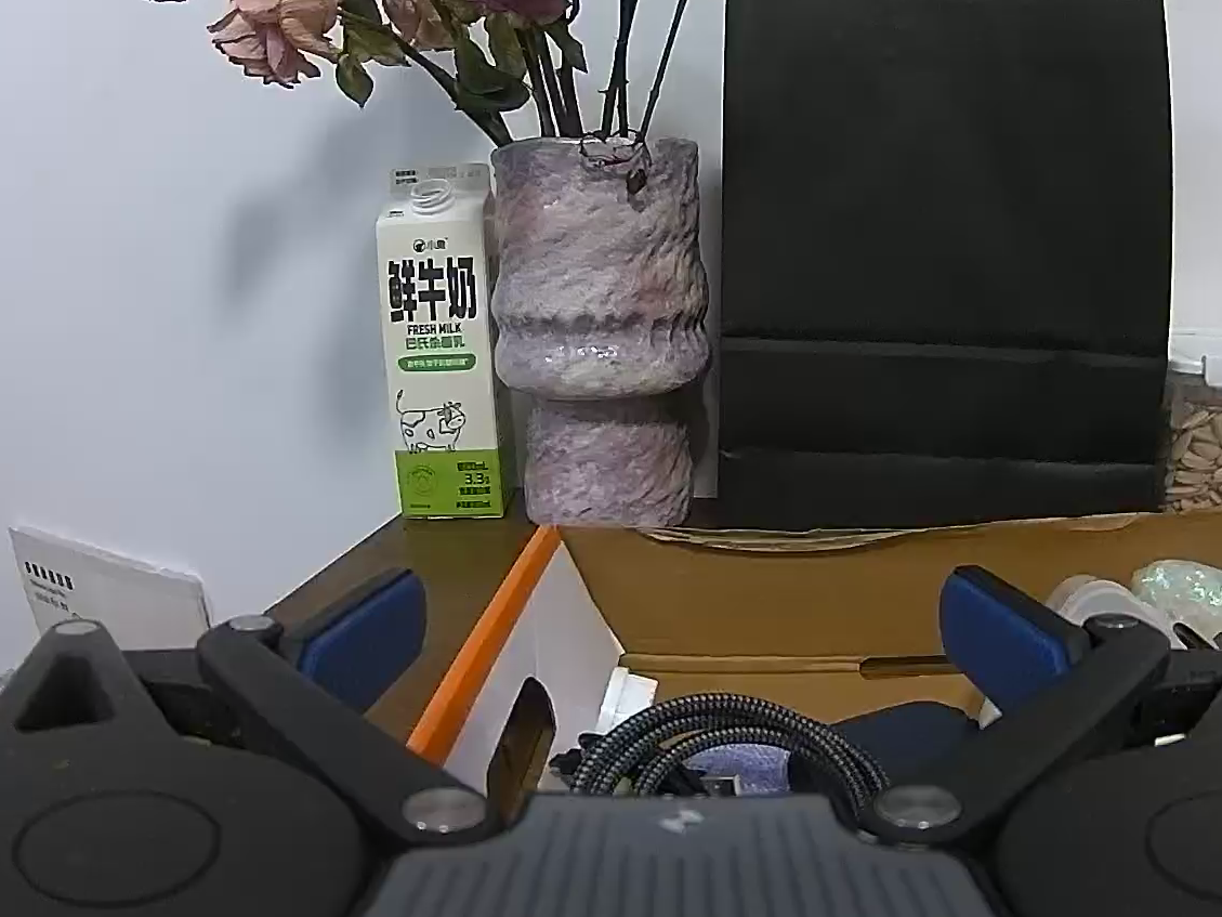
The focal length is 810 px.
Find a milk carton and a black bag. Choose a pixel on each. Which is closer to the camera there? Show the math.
Milk carton: pixel (434, 277), depth ≈ 49.5 cm
Black bag: pixel (946, 174), depth ≈ 41.0 cm
Depths: 41.0 < 49.5
Closer to the camera: black bag
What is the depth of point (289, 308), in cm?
64.0
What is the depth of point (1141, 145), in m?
0.37
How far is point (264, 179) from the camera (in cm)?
62.2
